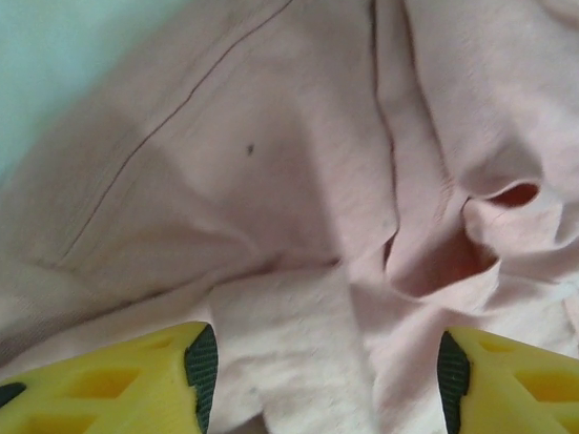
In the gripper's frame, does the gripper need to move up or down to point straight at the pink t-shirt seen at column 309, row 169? up
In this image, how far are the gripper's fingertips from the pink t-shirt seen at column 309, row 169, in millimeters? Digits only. 52
